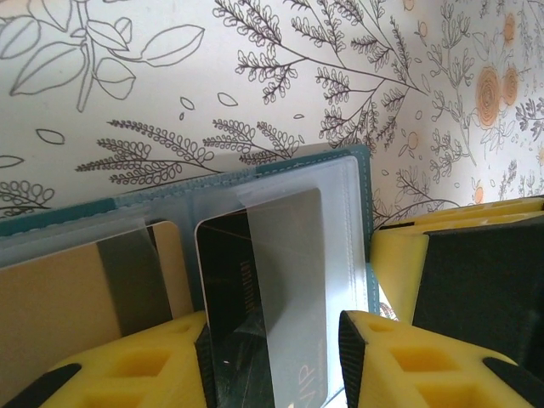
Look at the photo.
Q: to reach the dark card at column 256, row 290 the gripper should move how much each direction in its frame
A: left 1 cm / up 1 cm / forward 0 cm
